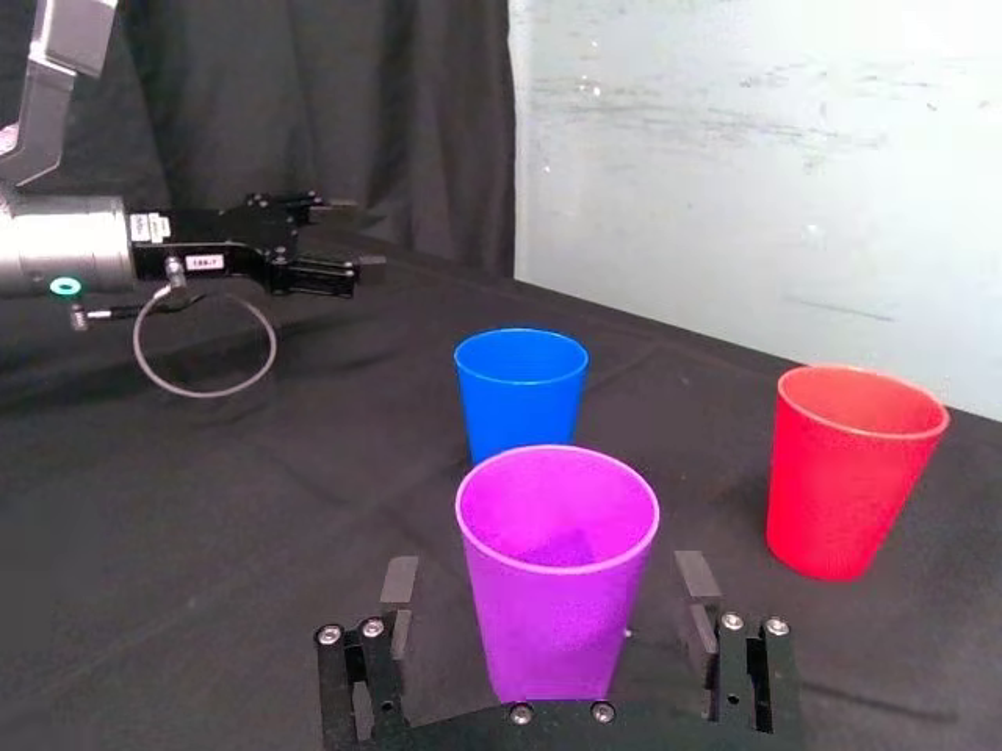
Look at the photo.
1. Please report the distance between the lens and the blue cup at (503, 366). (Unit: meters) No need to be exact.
Its depth is about 0.33 m.
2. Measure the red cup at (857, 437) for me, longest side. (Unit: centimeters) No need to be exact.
That's around 9 cm.
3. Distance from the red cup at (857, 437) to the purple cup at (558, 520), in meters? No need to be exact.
approx 0.12 m
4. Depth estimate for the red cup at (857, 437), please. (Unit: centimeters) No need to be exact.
Its depth is about 23 cm.
